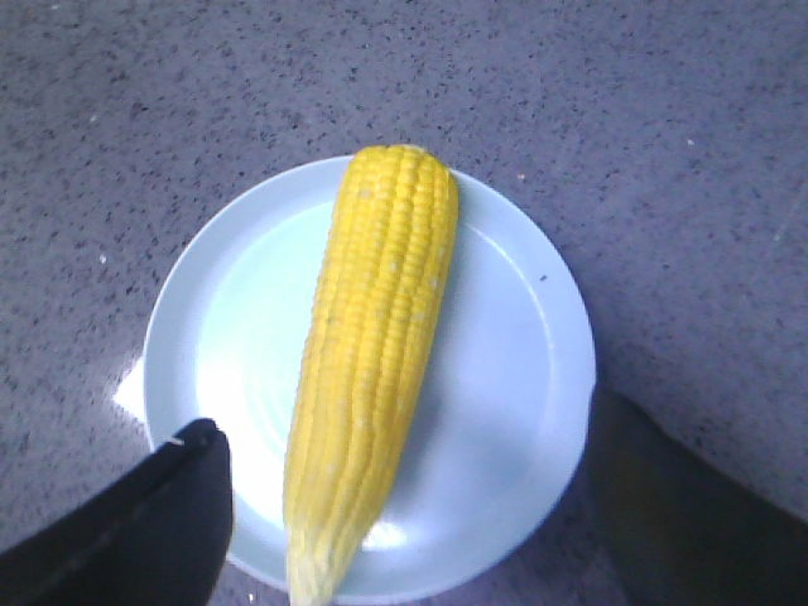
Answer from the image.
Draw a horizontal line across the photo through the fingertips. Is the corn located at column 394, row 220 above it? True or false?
true

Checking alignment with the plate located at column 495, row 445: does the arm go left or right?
right

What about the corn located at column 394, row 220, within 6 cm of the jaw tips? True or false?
false

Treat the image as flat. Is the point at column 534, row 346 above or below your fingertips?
above

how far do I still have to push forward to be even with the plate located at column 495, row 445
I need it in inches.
4.9

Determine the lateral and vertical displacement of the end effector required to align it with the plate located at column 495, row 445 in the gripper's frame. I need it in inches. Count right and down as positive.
1.4, 3.2

